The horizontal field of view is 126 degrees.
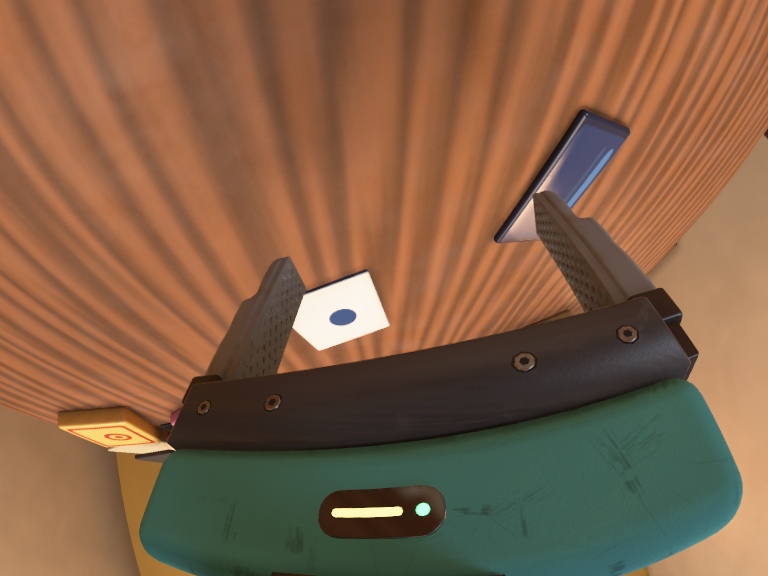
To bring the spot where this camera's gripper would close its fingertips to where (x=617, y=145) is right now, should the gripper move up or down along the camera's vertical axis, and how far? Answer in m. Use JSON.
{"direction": "up", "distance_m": 0.098}

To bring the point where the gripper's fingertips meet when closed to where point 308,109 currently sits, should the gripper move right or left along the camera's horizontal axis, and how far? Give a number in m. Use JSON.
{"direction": "left", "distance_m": 0.049}

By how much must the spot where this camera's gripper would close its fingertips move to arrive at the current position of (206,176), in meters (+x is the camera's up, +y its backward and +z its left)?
(0.039, -0.010, 0.106)

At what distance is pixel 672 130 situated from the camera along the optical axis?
0.778 feet

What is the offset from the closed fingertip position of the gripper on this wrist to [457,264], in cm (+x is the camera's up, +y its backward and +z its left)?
(0.3, -18.3, -6.0)

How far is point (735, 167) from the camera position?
357 millimetres

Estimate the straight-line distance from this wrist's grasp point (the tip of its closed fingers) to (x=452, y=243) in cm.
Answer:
15.6

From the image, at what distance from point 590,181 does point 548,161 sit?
0.066 meters

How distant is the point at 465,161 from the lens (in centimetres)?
21.5

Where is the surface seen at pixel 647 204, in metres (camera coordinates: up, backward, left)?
(0.111, -0.360, -0.350)

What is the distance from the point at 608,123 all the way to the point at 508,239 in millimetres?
139

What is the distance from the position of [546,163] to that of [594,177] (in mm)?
67

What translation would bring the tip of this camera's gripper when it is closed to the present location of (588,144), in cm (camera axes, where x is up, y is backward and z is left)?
(8.9, -6.6, -14.3)

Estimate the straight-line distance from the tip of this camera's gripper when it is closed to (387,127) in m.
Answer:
0.072

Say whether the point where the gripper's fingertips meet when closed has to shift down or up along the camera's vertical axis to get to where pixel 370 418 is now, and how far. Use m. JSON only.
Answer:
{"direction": "down", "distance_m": 0.043}

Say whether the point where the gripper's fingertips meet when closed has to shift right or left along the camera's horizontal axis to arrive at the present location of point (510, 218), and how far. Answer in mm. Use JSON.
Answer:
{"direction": "right", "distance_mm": 97}

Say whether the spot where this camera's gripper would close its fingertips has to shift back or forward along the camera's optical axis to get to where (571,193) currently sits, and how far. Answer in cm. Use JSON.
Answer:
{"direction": "forward", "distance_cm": 11.8}

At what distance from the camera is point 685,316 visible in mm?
1092

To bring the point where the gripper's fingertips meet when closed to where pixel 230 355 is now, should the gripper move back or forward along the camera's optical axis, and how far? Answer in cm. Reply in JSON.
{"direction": "back", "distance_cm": 4.4}

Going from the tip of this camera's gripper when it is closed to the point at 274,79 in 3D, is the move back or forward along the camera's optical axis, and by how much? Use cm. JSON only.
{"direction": "back", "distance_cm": 2.0}
